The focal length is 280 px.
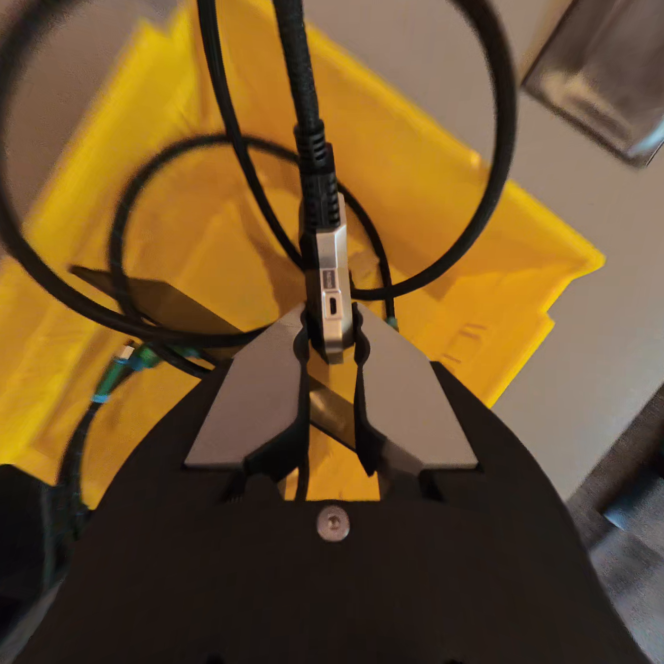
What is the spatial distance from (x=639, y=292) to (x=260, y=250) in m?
0.308

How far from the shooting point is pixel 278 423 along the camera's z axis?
72 millimetres

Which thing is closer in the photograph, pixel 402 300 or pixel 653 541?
pixel 402 300

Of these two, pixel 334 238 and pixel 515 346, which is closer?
pixel 334 238

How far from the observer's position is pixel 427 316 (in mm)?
225

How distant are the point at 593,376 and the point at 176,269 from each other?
1.147 ft

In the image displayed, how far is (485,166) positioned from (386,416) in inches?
4.41

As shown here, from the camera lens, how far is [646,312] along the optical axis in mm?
229

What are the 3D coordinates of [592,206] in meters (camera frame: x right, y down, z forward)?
(0.204, -0.098, 0.219)

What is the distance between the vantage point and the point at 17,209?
21.3cm

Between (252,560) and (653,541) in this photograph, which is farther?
(653,541)

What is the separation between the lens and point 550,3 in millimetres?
201

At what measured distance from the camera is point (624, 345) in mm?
233

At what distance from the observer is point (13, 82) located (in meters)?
0.193

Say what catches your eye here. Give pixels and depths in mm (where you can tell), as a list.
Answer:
- yellow bin (467, 252)
- black braided hdmi cable (308, 89)
- small silver switch (332, 258): 103 mm
- dark flat box (162, 297): 176 mm
- green-tipped cable (119, 370)

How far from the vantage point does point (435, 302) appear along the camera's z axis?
22.4 centimetres

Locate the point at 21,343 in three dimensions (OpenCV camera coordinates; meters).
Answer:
(-0.158, 0.006, 0.142)

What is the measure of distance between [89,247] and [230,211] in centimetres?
9.8
